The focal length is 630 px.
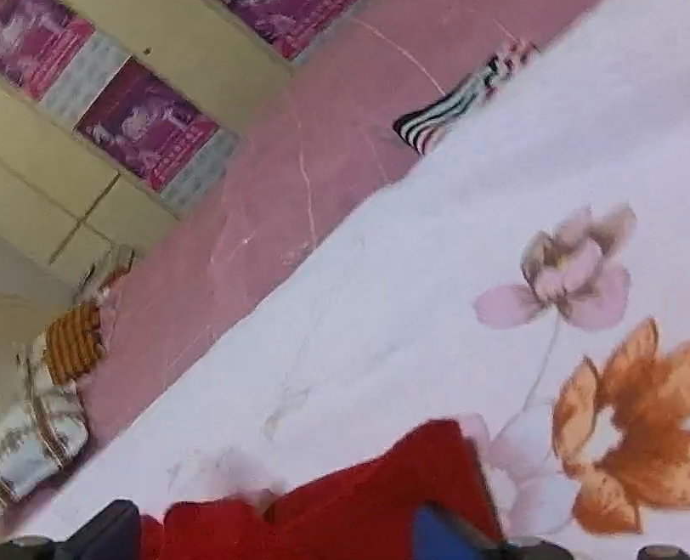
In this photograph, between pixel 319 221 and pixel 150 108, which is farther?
pixel 150 108

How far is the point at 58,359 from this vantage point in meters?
1.793

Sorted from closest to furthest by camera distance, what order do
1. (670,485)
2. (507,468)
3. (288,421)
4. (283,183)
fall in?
(670,485), (507,468), (288,421), (283,183)

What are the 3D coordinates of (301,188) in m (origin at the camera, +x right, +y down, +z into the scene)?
(-0.079, -0.170, 1.162)

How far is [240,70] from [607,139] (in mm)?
2289

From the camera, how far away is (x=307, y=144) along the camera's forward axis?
130.2 cm

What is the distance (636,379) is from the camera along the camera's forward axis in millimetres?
151

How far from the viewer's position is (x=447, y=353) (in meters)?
0.214

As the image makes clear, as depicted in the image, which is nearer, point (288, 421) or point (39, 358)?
point (288, 421)

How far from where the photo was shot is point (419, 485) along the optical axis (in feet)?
0.533

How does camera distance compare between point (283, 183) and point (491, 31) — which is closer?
point (491, 31)

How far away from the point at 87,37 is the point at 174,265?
1.079 meters

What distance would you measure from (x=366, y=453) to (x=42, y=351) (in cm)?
191.6

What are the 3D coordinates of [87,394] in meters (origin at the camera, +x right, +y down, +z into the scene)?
(-0.720, 0.310, 1.647)

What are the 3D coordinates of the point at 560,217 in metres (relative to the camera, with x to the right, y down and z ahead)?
(0.075, -0.023, 0.212)

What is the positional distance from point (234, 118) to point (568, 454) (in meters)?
2.407

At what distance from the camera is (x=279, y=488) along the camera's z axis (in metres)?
0.232

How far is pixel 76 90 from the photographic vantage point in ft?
7.337

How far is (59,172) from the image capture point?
93.51 inches

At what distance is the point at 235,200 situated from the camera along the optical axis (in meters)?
1.455

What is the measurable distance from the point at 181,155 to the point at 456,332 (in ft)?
7.820

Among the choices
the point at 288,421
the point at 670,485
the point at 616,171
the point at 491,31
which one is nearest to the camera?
the point at 670,485
